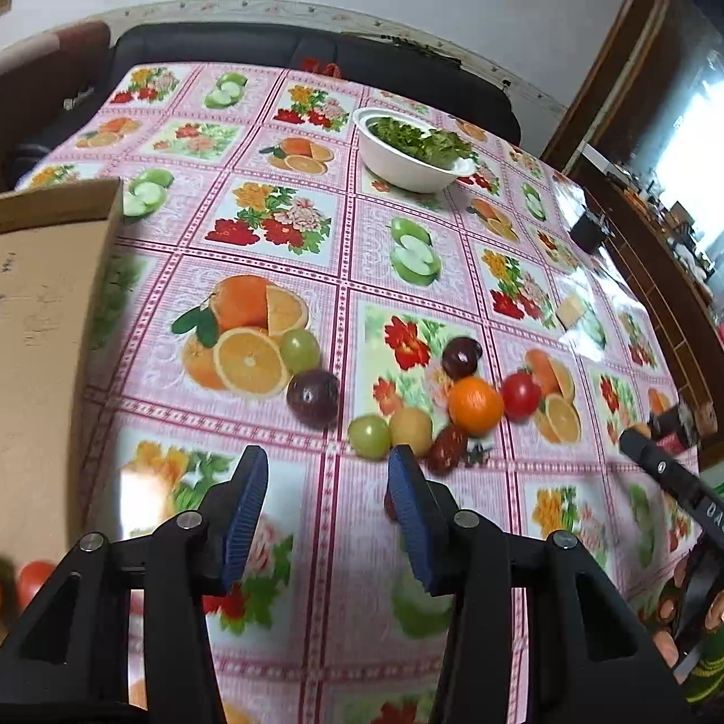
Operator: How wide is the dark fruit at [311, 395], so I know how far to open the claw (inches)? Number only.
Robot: 1.0
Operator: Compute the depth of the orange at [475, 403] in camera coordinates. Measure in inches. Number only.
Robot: 7.3
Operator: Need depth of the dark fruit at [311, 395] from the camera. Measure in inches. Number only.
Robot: 6.7
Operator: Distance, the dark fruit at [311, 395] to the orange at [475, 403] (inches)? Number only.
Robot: 3.7
